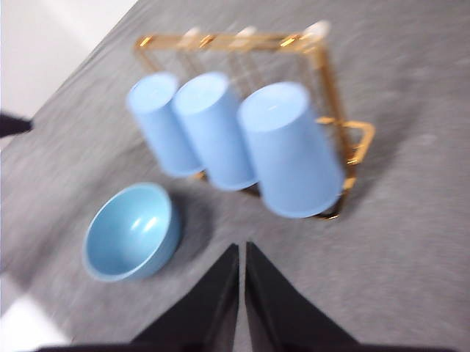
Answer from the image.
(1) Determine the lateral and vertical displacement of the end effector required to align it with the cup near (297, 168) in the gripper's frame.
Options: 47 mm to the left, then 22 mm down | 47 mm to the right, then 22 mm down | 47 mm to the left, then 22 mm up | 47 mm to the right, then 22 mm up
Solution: 47 mm to the right, then 22 mm down
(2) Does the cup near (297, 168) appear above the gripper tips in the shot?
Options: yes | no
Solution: yes
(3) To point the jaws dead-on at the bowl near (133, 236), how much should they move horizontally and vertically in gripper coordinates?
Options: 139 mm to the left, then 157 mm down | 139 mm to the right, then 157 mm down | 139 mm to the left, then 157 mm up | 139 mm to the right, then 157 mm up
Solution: 139 mm to the left, then 157 mm down
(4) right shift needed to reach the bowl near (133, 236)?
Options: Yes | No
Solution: No
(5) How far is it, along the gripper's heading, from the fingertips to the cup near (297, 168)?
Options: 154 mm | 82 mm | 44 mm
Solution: 154 mm
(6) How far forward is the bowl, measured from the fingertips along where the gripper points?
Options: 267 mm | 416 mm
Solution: 267 mm
